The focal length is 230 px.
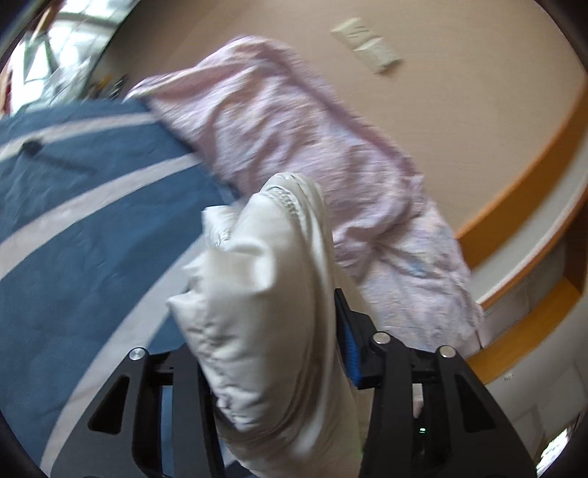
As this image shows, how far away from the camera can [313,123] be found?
411mm

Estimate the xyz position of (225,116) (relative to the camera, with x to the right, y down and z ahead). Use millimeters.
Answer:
(-124, -223, 360)

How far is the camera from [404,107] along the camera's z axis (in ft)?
1.54

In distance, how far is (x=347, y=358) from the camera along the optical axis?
8.0cm

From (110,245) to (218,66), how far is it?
0.40 m

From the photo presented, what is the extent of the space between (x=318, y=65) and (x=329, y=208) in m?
0.39

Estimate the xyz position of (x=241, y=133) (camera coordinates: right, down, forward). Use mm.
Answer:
(-93, -189, 369)

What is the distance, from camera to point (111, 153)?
22.5cm

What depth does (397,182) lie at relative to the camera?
45.6 cm

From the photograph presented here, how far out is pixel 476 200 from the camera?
52.4 cm

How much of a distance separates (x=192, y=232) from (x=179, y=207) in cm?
4.4

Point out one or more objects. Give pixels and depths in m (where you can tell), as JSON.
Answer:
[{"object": "pink floral duvet", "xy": [294, 139], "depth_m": 0.398}, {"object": "white puffy jacket", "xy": [265, 294]}, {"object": "blue striped bedsheet", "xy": [85, 228]}]

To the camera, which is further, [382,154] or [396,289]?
[396,289]

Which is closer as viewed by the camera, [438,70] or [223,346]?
[223,346]

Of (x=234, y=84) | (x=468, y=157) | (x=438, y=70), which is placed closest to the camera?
(x=234, y=84)

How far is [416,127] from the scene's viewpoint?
485 millimetres

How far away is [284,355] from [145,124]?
0.45 meters

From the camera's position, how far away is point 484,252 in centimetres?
57.3
